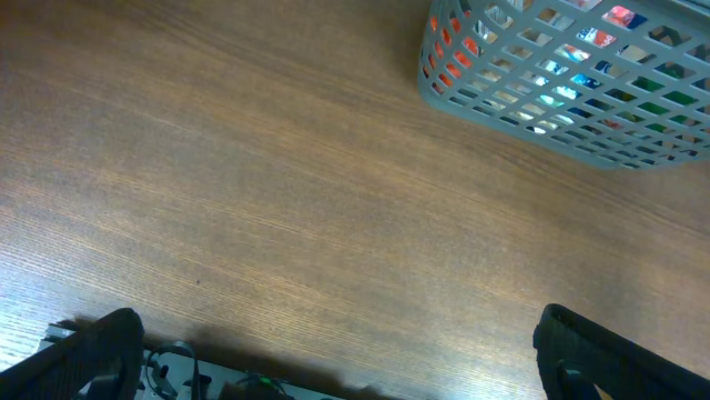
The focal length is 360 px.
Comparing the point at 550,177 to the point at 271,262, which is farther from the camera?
the point at 550,177

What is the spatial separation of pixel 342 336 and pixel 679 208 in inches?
21.06

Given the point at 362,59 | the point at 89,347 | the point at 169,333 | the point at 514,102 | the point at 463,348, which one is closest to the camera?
the point at 89,347

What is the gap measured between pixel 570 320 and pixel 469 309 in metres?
0.37

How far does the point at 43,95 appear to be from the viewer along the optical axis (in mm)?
375

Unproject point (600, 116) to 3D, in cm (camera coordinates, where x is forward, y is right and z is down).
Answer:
(36.3, 24.9, -8.6)

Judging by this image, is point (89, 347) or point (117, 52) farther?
point (117, 52)

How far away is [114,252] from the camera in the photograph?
36.1 centimetres

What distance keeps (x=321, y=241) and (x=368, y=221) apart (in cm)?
6.1

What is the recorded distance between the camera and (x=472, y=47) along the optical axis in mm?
339

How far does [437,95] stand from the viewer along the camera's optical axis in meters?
0.43

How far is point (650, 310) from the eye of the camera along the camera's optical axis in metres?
0.49

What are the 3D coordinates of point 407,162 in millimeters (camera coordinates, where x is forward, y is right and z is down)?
(451, 65, -47)

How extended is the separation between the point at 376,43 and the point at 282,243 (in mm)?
287

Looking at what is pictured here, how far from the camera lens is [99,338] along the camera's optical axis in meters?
0.08

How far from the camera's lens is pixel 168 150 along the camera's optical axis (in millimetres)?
392

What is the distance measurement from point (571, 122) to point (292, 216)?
32.8 cm

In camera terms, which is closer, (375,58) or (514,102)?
(514,102)

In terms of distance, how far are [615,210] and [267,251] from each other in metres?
0.48

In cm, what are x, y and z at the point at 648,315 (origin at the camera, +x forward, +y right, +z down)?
(48.5, 39.8, 15.6)

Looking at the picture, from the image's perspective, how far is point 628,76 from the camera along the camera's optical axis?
297 mm

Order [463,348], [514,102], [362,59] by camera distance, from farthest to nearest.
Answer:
[362,59], [463,348], [514,102]

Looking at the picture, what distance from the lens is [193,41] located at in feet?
1.38
